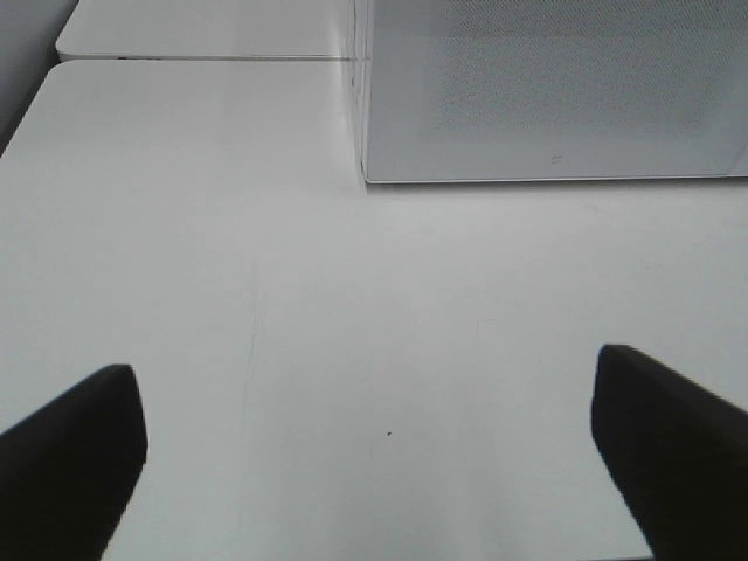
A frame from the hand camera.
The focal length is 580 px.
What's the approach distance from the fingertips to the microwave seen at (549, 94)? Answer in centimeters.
38.3 centimeters
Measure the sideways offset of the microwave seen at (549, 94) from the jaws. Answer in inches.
right 5.9 inches
